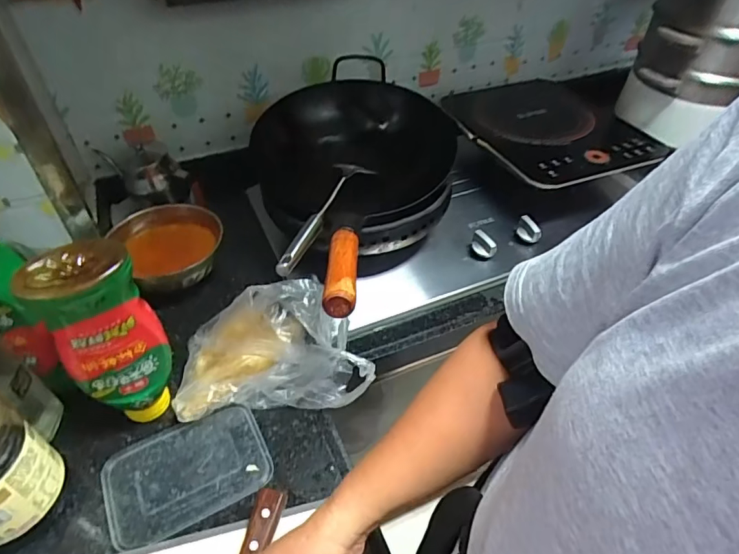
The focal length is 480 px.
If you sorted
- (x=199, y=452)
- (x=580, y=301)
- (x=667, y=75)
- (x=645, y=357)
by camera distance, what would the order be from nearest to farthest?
1. (x=645, y=357)
2. (x=580, y=301)
3. (x=199, y=452)
4. (x=667, y=75)

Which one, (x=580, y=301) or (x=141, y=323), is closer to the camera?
(x=580, y=301)

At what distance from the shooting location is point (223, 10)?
760 mm

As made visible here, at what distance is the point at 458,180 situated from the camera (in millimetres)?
910

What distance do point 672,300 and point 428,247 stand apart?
586 millimetres

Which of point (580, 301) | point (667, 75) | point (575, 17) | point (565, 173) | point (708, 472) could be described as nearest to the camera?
point (708, 472)

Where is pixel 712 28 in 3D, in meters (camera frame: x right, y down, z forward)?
(0.603, -0.436, 0.843)

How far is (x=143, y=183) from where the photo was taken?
2.646 ft

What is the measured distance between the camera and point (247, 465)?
0.546m

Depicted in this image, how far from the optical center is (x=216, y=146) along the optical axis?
36.68 inches

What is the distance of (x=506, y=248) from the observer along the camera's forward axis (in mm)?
784

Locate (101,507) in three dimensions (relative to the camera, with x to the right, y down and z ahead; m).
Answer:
(-0.289, 0.248, 0.517)

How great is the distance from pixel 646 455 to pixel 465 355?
0.208 metres

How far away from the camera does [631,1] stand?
106.9cm

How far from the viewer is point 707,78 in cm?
88.8

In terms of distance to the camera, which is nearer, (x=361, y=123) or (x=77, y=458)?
(x=77, y=458)

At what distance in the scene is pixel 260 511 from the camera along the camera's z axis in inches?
18.37

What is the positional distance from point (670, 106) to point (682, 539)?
982 mm

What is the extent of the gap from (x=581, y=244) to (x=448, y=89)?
31.99 inches

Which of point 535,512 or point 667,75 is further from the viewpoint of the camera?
point 667,75

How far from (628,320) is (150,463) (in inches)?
20.54

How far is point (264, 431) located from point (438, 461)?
271 mm

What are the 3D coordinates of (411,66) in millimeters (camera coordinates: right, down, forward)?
(90, -447, 1017)
